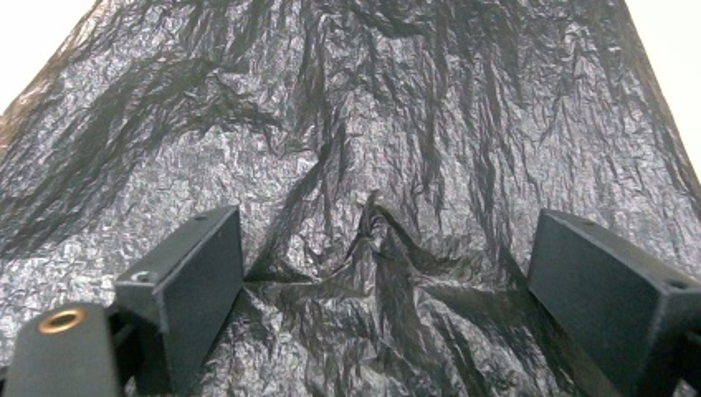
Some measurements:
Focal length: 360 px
Input: How far away from the viewer does the bag @ [372, 124] sit? Give it in mm. No need to be exact.
Output: 139mm
Input: between the spot at pixel [548, 381] and the spot at pixel [667, 95] which is further from camera
Output: the spot at pixel [667, 95]
Input: How far into the scene is the spot at pixel [564, 267], counting from the camera? Give it in mm. No need to be exact.
Output: 79mm
Input: the spot at pixel [491, 149] further than 60mm from cam
Reply YES or NO.
Output: YES
Input: As seen in the photo, which lies farther from the camera: the spot at pixel [351, 30] or the spot at pixel [131, 131]?
Output: the spot at pixel [351, 30]
Input: Using depth, how far is the spot at pixel [329, 275] from the bag @ [372, 124]? Give it in mm. No need to be exact.
Output: 60mm
